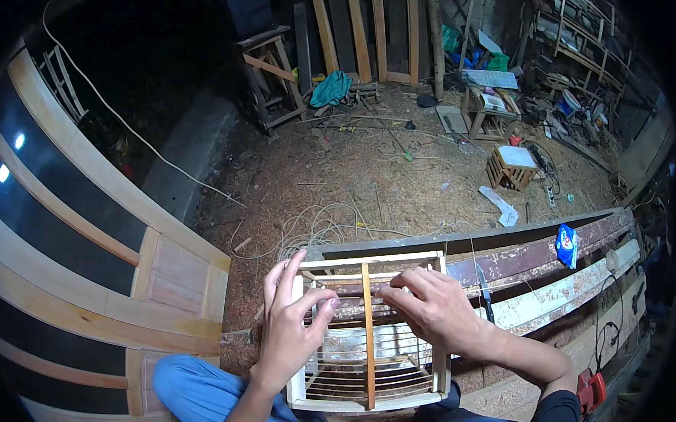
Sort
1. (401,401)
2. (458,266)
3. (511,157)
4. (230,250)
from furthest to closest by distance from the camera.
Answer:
1. (230,250)
2. (511,157)
3. (458,266)
4. (401,401)

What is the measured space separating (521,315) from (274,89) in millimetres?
2604

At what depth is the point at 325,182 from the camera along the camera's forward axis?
1.578 meters

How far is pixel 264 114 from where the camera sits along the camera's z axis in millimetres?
1883

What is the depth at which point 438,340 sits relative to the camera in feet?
0.716

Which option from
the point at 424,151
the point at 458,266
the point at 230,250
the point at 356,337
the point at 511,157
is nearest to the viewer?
the point at 356,337

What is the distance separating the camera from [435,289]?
0.231 metres

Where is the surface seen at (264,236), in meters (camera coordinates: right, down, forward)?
(-0.464, 0.161, 1.426)

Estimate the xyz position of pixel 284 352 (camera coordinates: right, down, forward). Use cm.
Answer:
(-6.0, 16.2, 22.7)

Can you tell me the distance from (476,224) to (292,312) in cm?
137.4

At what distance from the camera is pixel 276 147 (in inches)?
74.67

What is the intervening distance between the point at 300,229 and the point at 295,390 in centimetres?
117.3

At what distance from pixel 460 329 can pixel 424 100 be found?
85.91 inches

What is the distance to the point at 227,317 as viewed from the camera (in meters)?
1.166

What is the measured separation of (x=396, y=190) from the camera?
1.462 meters

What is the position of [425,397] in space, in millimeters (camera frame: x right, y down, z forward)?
(121, 249, 222)

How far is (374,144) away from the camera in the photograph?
1698 millimetres

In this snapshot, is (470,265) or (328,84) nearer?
(470,265)

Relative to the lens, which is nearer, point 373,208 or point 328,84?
point 373,208

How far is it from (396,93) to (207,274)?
2183 mm

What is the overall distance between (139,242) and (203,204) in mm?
1065

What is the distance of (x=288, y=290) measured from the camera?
0.273 meters
